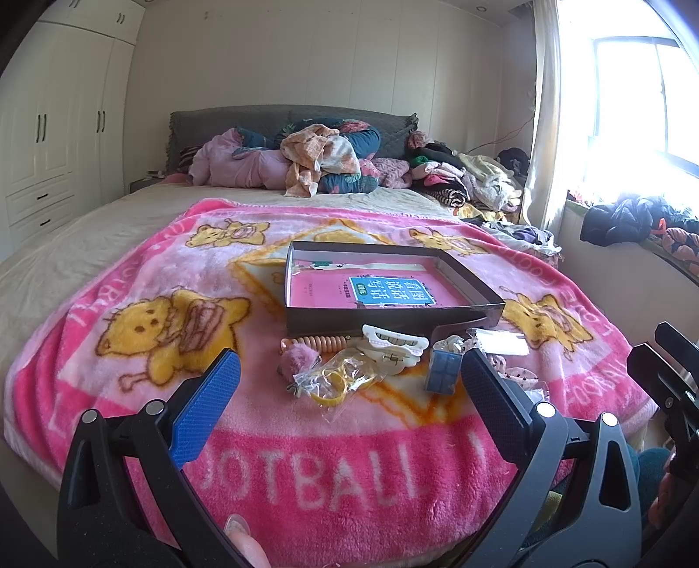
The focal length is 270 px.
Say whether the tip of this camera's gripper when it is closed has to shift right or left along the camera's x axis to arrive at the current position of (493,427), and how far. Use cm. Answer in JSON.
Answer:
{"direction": "right", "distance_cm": 5.0}

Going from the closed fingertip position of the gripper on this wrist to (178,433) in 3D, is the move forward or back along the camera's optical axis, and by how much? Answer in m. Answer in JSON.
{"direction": "back", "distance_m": 0.074}

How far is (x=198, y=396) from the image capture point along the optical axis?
73 mm

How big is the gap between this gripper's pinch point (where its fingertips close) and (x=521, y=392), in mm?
83

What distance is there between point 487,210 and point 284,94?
1920 mm

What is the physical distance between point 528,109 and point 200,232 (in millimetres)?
2469

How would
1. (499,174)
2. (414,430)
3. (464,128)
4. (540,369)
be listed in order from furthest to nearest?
1. (464,128)
2. (499,174)
3. (540,369)
4. (414,430)

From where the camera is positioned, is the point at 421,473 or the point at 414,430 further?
the point at 414,430

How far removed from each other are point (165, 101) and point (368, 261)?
2712 millimetres

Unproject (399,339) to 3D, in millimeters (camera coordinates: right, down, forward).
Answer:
(54, 66, 280)

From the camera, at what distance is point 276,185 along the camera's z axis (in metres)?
1.29

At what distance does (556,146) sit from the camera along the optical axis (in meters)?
1.29

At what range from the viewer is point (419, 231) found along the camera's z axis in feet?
2.48

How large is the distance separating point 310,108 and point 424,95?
3.476ft

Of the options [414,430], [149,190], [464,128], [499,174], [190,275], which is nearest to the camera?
[414,430]

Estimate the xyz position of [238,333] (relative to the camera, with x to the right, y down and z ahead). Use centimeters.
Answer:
(-12.5, 6.3, 28.3)

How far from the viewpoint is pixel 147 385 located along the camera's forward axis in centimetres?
20.0

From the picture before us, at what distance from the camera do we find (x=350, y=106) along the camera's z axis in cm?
202.1

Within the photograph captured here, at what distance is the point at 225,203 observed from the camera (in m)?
0.81

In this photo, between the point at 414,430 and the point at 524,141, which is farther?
the point at 524,141

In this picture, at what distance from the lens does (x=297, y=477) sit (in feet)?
0.52

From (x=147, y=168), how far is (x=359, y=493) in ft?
9.80

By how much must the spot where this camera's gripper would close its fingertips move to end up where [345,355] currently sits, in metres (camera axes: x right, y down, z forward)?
(-0.003, 0.043, 0.133)

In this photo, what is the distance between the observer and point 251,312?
330 millimetres

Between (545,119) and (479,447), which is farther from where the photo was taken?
(545,119)

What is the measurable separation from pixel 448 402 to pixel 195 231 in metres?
0.66

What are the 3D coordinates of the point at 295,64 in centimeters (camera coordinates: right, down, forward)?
(-46.2, -187.1, 177.9)
